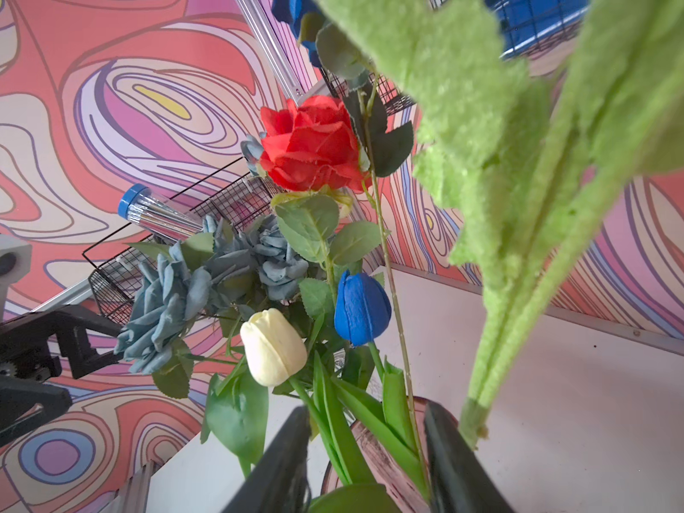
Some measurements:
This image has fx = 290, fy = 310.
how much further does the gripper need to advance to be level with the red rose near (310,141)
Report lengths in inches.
5.1 in.
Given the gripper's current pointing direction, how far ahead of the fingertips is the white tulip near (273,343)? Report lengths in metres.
0.072 m.
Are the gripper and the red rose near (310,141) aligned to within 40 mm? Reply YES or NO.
NO.
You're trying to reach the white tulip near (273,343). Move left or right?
Left.
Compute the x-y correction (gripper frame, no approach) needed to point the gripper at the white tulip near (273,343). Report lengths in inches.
Left by 2.4 in, then down by 1.4 in.
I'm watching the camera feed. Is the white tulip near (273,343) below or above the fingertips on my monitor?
Above.
